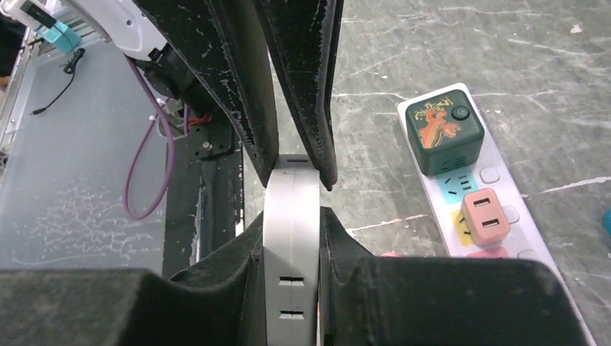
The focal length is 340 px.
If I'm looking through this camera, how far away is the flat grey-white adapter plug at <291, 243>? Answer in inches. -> 3.8 inches
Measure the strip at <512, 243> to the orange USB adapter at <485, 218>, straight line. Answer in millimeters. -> 54 millimeters
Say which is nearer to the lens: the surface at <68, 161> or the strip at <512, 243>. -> the strip at <512, 243>
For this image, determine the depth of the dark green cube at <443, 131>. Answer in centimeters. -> 29.1 centimeters
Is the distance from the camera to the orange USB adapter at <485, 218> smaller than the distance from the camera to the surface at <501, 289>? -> no
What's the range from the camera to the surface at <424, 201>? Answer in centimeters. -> 36.3 centimeters
